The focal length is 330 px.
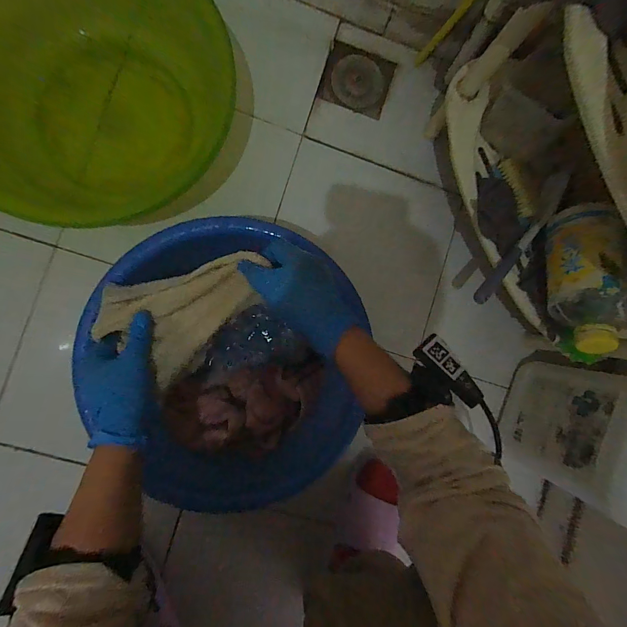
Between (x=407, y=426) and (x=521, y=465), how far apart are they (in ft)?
1.115

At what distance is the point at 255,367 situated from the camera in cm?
49.7

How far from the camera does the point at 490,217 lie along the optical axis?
19.57 inches

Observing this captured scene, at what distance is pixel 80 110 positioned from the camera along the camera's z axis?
20.44 inches

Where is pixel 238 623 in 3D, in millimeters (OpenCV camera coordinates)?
(-110, 456, 488)

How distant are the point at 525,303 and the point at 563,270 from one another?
0.242 ft

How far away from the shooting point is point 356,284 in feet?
1.949

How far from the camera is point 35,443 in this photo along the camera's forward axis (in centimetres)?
53.3

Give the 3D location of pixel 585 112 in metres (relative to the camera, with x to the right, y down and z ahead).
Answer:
(0.239, -0.177, 0.293)

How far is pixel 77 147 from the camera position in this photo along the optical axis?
0.516 m

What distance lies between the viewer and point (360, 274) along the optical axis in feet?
1.938

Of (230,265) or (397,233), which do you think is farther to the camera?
(397,233)

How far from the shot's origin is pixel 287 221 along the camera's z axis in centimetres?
56.0

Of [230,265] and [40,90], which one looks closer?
[230,265]

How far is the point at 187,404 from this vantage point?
0.487 meters

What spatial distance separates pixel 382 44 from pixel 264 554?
0.863m

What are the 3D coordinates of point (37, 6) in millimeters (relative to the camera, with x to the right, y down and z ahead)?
(-389, -432, 468)

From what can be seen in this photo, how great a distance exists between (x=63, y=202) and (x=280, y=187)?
12.21 inches

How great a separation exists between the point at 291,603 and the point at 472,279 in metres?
0.593

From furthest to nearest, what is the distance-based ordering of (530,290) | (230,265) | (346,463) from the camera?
(346,463)
(530,290)
(230,265)

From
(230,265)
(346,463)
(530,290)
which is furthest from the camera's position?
(346,463)

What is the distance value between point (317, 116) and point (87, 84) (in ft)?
1.190
